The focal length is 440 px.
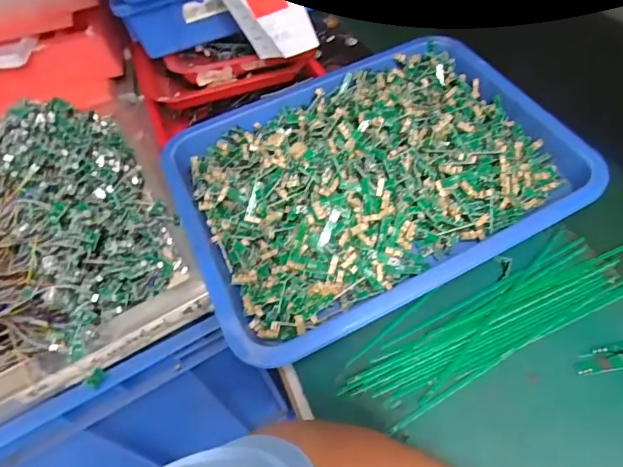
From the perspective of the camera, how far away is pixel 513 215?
1.486 feet

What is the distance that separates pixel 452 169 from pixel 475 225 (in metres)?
0.07

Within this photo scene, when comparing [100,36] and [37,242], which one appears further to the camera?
[100,36]

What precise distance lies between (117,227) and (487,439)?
1.367 feet

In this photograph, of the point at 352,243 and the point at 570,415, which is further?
the point at 352,243

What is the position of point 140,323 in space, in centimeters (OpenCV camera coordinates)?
(-17.2, 9.2, 46.7)

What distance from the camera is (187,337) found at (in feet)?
1.62

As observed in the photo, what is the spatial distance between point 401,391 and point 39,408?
35.2 centimetres

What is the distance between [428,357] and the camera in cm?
41.4

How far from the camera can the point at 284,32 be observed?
529 millimetres

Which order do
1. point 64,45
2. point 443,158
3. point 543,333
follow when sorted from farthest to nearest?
point 64,45
point 443,158
point 543,333

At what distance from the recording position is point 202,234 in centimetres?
49.1

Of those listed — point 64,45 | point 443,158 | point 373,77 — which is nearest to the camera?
point 443,158

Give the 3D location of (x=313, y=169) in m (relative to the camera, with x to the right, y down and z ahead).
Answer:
(0.003, -0.069, 0.478)

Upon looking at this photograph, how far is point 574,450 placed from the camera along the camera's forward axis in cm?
34.8

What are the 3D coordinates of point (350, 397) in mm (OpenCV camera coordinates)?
(37, 153, 408)

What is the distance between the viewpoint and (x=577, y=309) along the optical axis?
0.41 m

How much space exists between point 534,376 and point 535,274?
110 millimetres

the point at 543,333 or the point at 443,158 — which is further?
the point at 443,158

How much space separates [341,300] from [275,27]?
32.7 centimetres

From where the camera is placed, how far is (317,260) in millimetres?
443

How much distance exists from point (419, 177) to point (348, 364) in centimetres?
20.7

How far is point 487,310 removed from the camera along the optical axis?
42.8cm
